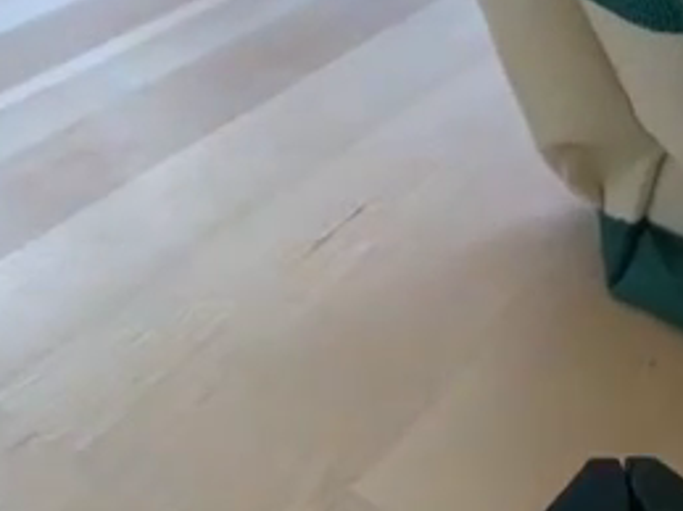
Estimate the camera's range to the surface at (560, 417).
The camera is 18.7 centimetres from the surface at (560, 417).
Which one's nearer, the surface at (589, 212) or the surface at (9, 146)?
The surface at (589, 212) is nearer the lens.
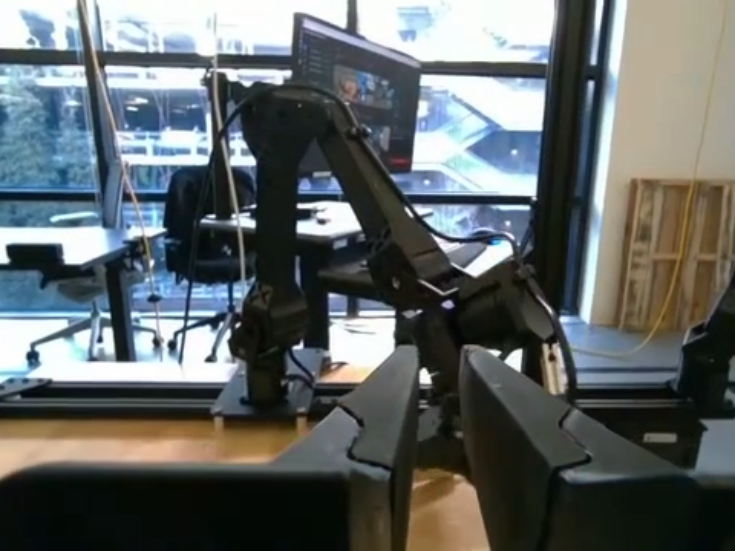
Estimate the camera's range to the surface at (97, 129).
The camera is 325.1 centimetres from the surface at (97, 129).
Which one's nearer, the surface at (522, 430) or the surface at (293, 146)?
The surface at (522, 430) is nearer the lens.
